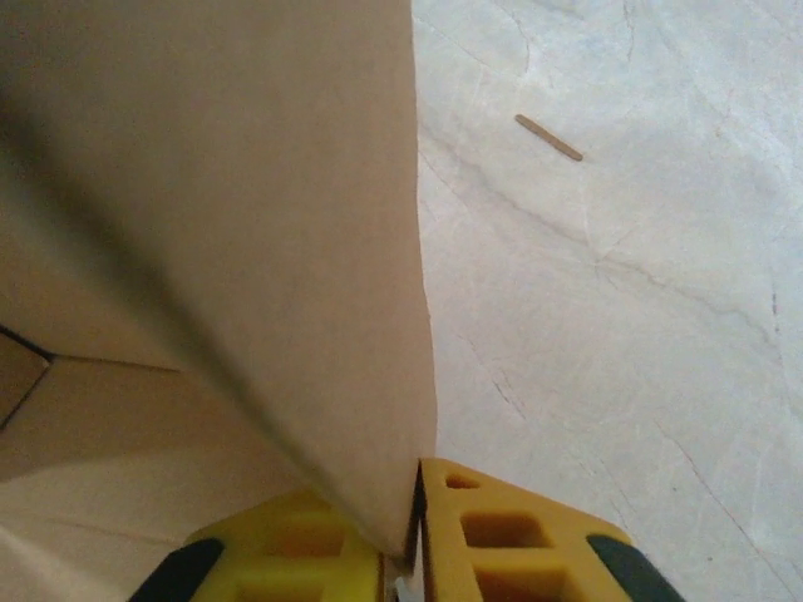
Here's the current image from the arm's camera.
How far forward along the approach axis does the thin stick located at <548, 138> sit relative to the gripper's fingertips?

0.178 m

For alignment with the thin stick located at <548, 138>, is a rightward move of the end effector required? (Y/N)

Y

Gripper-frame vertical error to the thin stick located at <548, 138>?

up: 0.039 m

